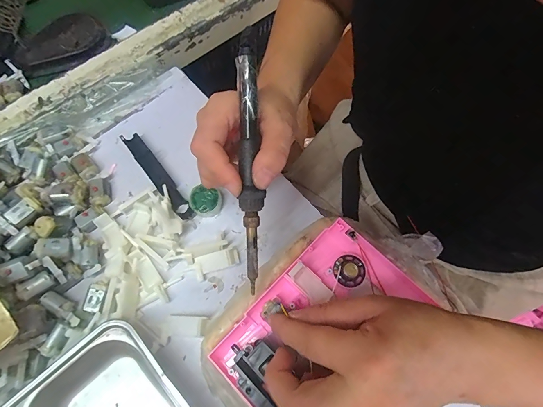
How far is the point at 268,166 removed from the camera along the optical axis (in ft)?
0.77

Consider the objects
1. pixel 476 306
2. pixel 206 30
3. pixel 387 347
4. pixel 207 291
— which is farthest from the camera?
pixel 206 30

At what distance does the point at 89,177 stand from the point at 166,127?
0.330 ft

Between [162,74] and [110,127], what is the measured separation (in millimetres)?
93

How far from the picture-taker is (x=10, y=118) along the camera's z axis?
0.36 meters

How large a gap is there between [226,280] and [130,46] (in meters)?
0.32

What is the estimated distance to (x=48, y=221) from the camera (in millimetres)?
297

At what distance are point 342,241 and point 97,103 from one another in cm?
32.4

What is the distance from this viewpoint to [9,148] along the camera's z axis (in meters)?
0.36

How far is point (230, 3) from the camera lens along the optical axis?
451 millimetres

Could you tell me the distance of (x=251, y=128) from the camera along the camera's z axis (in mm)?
243

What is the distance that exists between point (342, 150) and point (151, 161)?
242 millimetres

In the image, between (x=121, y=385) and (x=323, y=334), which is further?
(x=121, y=385)

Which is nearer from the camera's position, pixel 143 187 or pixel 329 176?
pixel 143 187

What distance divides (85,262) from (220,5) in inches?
14.61

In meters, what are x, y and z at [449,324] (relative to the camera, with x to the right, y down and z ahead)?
(0.115, 0.078, 0.210)

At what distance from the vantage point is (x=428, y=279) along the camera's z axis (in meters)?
0.30

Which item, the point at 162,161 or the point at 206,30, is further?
the point at 206,30

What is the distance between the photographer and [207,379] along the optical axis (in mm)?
272

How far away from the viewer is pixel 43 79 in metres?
0.40

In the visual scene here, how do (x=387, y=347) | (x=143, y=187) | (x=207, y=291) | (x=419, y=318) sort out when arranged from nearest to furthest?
(x=387, y=347)
(x=419, y=318)
(x=207, y=291)
(x=143, y=187)

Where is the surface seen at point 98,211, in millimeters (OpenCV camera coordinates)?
(-177, 9, 333)

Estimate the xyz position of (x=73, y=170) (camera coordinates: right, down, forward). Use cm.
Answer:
(-21.1, -3.6, 34.7)
